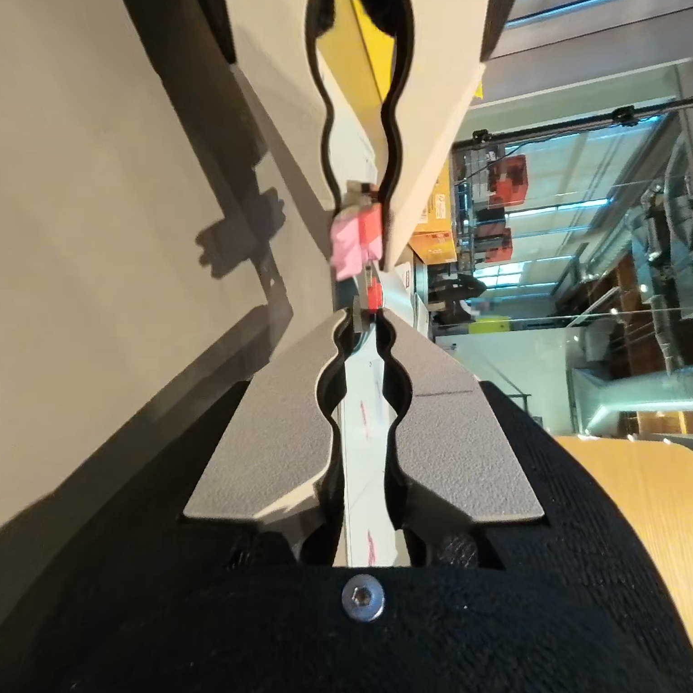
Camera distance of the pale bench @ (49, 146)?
approximately 79 millimeters
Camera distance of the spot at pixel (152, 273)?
approximately 101 millimeters
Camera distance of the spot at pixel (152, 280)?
approximately 102 millimeters
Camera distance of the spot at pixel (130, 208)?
approximately 96 millimeters
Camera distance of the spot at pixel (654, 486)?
approximately 447 millimeters
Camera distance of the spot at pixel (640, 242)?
approximately 3939 millimeters
